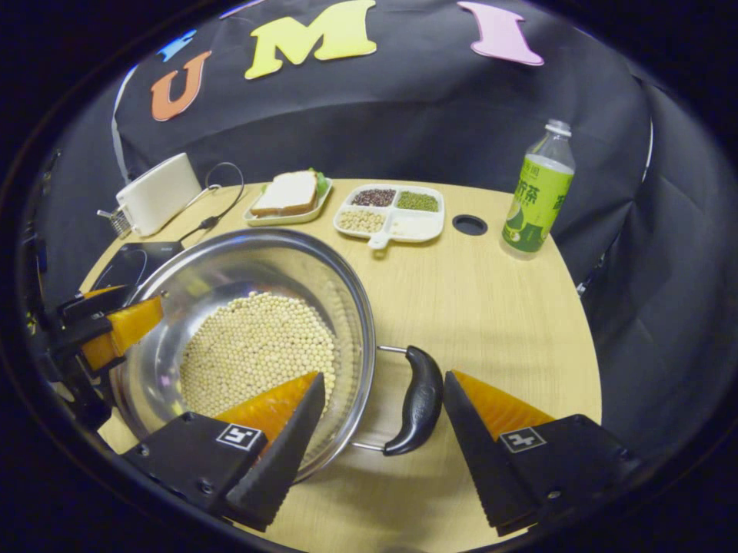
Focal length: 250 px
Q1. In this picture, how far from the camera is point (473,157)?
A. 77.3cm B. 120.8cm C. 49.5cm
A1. C.

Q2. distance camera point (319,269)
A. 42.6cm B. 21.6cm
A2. B.

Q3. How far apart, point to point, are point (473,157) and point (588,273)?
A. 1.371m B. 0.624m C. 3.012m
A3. B.

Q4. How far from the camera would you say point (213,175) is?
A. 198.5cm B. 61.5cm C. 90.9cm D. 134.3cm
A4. B.

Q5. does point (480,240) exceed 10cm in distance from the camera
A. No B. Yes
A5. B.

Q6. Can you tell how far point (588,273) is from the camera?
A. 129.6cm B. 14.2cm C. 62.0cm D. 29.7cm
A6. C.

